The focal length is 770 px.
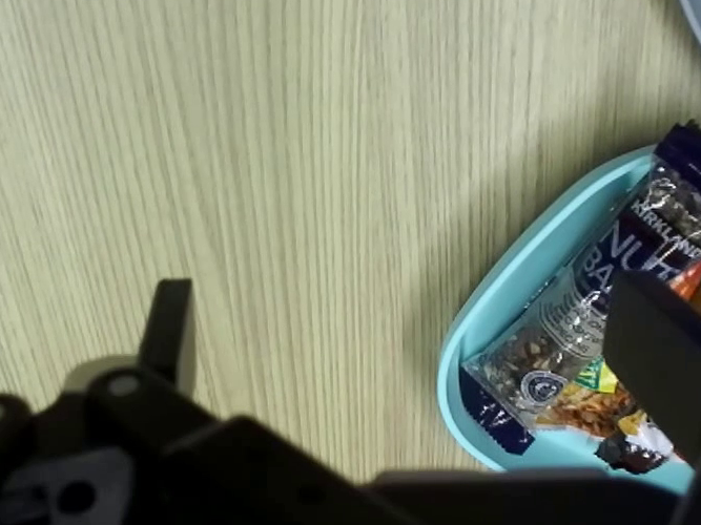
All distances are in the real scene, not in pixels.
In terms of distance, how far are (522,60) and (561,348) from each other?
12.1cm

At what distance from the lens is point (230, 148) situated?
1.063 ft

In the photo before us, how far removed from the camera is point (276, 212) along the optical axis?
341 millimetres

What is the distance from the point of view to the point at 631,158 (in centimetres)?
31.6

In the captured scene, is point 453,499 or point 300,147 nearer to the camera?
point 453,499

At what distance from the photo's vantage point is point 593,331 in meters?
0.326

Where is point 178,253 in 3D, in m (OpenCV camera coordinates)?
(-0.080, -0.004, 0.347)

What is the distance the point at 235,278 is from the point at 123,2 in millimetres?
134

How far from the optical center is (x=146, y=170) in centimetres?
32.5

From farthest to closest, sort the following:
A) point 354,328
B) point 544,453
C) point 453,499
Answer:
point 544,453 > point 354,328 > point 453,499

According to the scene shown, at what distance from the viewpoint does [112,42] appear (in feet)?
0.974

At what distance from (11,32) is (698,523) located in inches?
11.54

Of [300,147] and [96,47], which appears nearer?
[96,47]

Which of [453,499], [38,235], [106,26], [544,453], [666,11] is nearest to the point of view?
[453,499]

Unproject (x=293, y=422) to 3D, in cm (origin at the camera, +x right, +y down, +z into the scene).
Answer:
(-3.0, 8.3, 40.2)

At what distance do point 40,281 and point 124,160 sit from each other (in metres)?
0.076

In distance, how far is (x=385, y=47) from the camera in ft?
1.016

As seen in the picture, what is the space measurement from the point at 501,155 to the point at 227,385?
17.3 cm

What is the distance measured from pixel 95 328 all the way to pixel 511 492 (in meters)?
0.303

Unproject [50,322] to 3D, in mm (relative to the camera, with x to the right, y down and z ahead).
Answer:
(-145, 29, 358)

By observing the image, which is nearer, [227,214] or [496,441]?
[227,214]

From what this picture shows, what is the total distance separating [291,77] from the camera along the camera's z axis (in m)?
0.311

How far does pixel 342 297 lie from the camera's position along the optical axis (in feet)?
1.202
